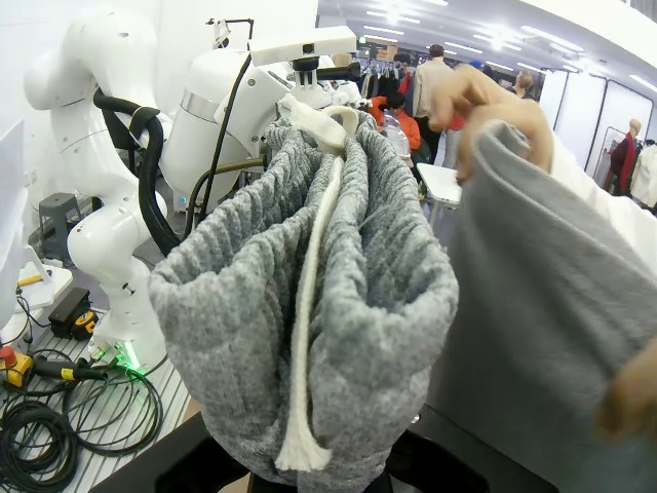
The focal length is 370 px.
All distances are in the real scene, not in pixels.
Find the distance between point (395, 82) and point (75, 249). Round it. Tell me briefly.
Around 382 cm.
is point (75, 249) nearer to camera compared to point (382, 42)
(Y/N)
Y
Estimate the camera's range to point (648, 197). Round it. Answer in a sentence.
The depth is 259 cm.
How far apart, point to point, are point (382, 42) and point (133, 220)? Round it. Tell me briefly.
About 628 cm, straight-line.
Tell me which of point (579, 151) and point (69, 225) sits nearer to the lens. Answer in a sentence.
That's point (69, 225).
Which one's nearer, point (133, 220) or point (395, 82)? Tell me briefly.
Should be point (133, 220).
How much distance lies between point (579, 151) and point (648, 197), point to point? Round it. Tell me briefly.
Around 208 cm, point to point.
